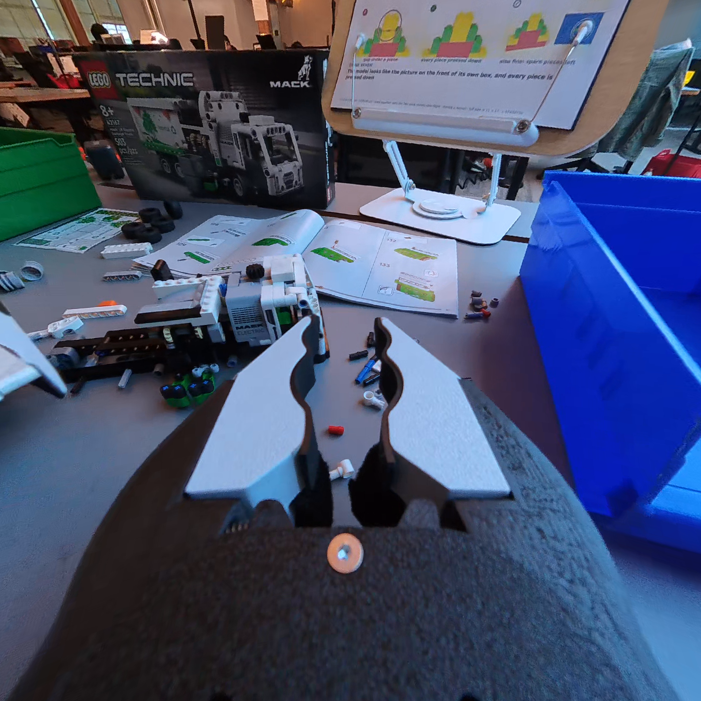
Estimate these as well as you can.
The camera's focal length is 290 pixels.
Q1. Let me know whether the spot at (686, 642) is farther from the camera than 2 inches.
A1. Yes.

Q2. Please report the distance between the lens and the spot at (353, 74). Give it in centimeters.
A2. Approx. 37.0 centimeters.

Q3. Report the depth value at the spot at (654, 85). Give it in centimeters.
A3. Approx. 224.9 centimeters.

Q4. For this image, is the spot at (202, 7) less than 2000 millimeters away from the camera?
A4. No.

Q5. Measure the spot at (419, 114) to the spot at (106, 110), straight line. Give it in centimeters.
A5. Approx. 47.6 centimeters.

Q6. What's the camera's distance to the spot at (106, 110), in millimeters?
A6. Approx. 449 millimeters.

